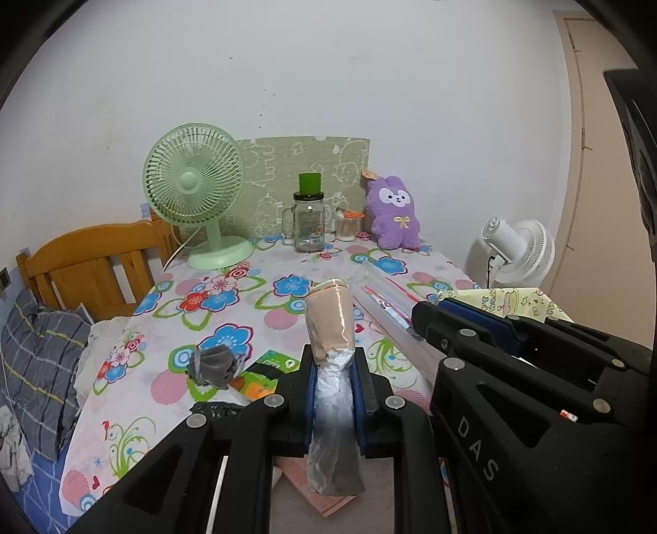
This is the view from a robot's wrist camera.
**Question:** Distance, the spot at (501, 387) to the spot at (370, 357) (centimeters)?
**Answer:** 27.2 cm or so.

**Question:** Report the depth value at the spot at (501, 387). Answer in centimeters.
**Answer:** That's 5.6 cm.

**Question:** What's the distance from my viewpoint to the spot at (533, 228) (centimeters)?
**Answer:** 64.8 cm or so.

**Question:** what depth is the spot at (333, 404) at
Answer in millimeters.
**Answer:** Somewhere near 85 mm.

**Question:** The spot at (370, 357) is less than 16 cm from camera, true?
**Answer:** Nope.

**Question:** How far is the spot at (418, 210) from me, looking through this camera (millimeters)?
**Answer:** Approximately 755 mm.

